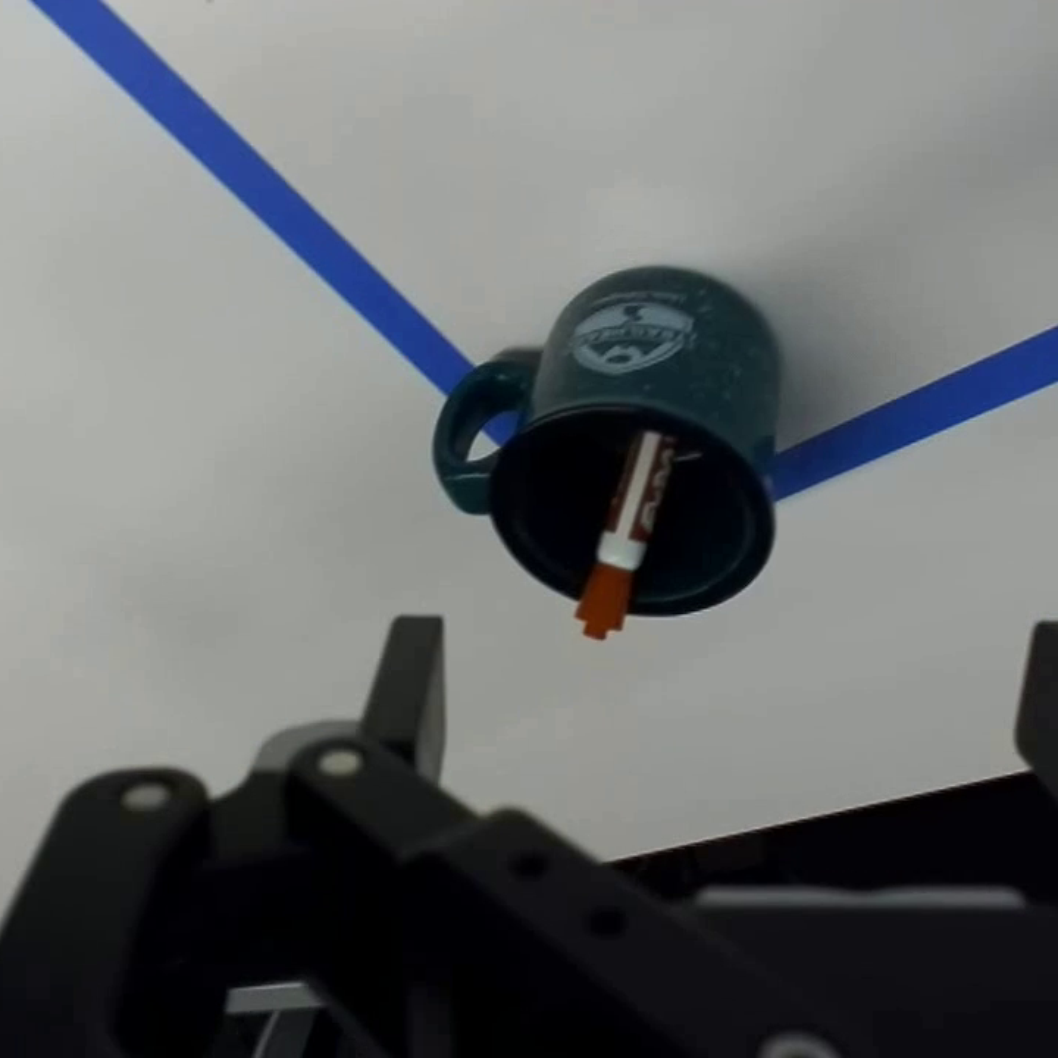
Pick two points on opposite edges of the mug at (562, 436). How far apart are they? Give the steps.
True size ≈ 13.2 cm
Endpoints: (434, 432), (773, 445)
Size in pixels = √((773 - 434)² + (445 - 432)²) = 339 px
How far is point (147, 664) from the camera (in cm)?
72.8
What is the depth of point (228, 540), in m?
0.605
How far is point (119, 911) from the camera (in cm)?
9.2
